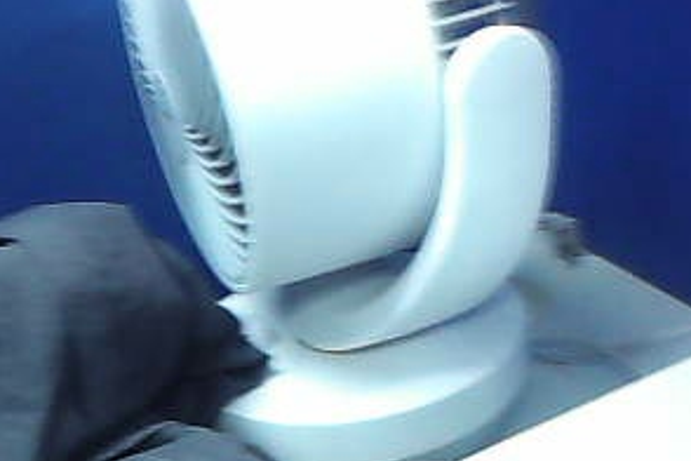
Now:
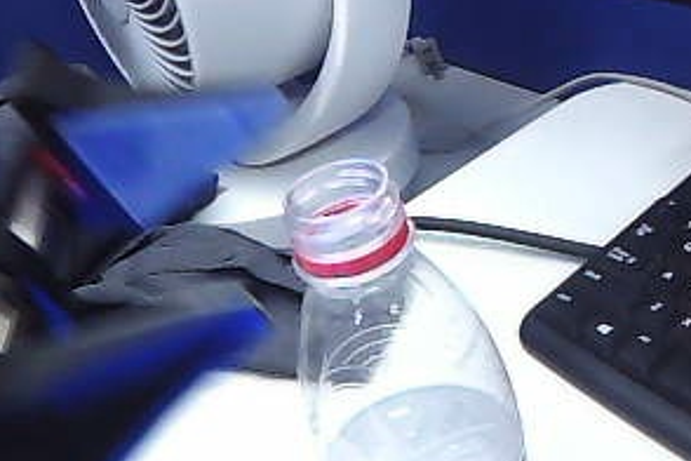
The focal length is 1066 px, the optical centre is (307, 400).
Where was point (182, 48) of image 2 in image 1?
[240, 208]
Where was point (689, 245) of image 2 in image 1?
out of view
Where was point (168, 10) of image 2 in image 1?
[227, 162]
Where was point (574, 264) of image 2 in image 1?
out of view
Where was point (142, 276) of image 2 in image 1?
out of view
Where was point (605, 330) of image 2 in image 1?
out of view
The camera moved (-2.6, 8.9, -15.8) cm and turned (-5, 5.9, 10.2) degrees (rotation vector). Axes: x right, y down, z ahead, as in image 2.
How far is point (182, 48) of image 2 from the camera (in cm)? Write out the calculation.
In image 1: (240, 208)
Lens distortion: small
With the camera's turn undone = (240, 208) rotated by (5, -5.9, -10.2) degrees = (84, 133)
Disparity in x = 84 - 182 = -98 px
Pixels from centre = 84 - 307 = -223 px
Depth = (focal length · move right - pixels from centre · move ahead) / disparity = (1066 · (-2.6) - (-223) · (-15.8)) / (-98) = (-2771.6 - 3523.4) / (-98) = -6295 / (-98) = 64.2 cm
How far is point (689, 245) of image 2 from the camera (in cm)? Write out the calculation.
In image 1: out of view, so can't triangulate
Estimated depth ≈ 52.7 cm
